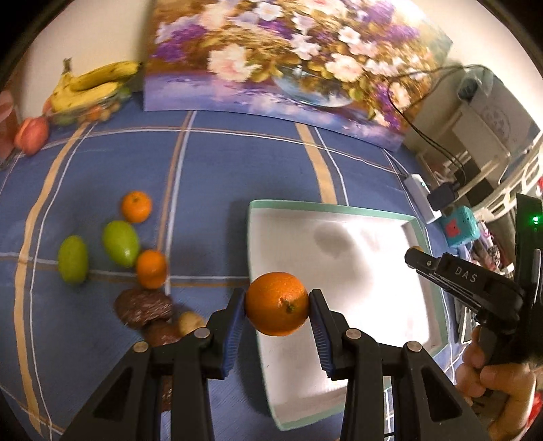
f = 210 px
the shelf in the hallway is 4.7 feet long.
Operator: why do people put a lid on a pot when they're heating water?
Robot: the lid keeps heat and steam in, so the water boils faster.
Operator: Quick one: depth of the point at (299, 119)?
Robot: 35.8 cm
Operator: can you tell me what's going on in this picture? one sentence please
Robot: a black gripper is holding a round orange fruit over a table with a pale green-rimmed tray and more fruit, while a hand at the right holds a black device.
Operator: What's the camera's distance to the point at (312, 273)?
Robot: 23.1 cm
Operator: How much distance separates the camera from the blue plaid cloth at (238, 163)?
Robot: 26.7 cm
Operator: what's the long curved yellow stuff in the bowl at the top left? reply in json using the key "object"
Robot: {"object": "bananas"}
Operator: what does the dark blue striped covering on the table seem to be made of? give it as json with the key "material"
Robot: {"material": "fabric"}
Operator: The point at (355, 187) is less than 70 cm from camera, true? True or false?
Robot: true
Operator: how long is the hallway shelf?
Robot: the hallway shelf is 4.7 feet long.
